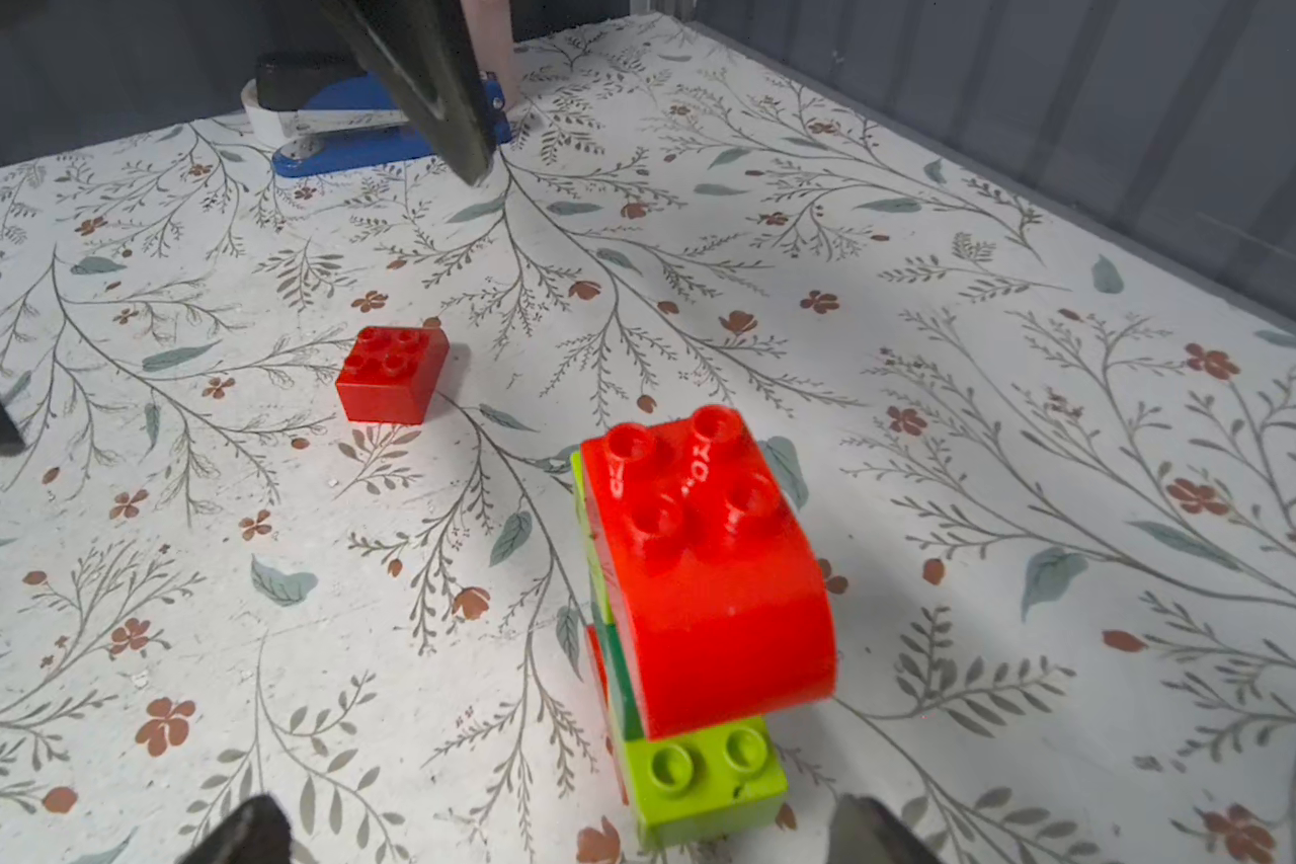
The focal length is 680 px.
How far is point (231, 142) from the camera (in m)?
0.471
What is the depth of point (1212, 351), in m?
0.272
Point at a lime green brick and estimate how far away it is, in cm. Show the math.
Location: (707, 782)
Edges: (631, 798), (780, 765)
Size in pixels = √((780 - 631)² + (798 - 765)²) = 153 px
Actual size ≈ 3.2 cm
Distance from the camera = focal length · actual size / size in pixels = 680 · 3.2 / 153 = 14.2 cm
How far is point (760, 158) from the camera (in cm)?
40.6
